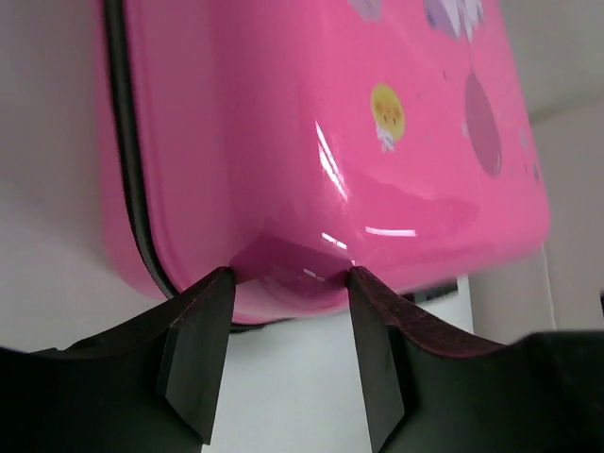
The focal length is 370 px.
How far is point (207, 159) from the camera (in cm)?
14.9
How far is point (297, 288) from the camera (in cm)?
13.8
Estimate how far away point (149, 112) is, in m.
0.178
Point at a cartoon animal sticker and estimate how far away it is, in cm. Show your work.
Pixel: (389, 113)
Edges: (382, 84), (394, 142)
Span in pixels = sqrt((394 - 382)^2 + (142 - 84)^2) = 59 px
Physical span ≈ 2.7 cm
Distance from the camera = focal length * physical span / span in pixels = 370 * 2.7 / 59 = 16.9 cm
